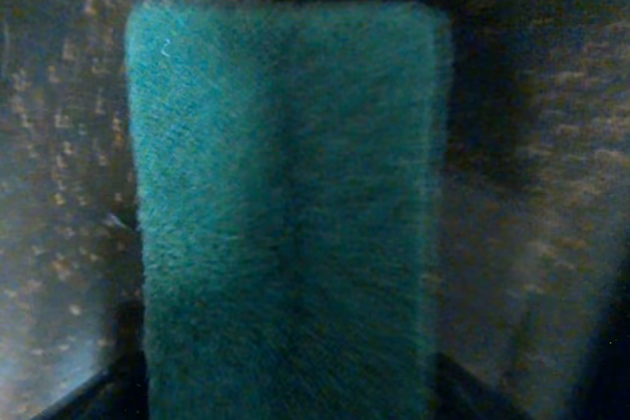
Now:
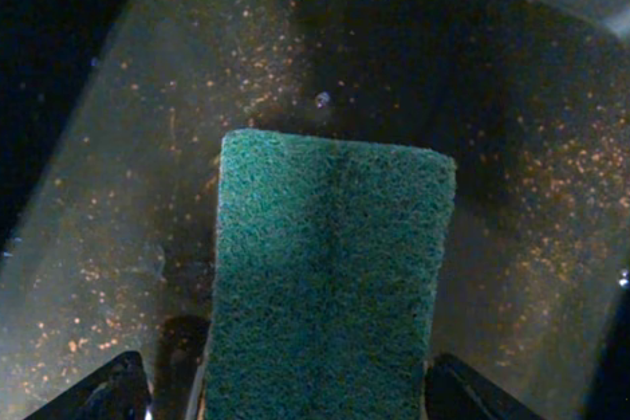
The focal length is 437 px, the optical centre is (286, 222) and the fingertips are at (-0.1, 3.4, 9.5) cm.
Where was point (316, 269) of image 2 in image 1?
[273, 184]
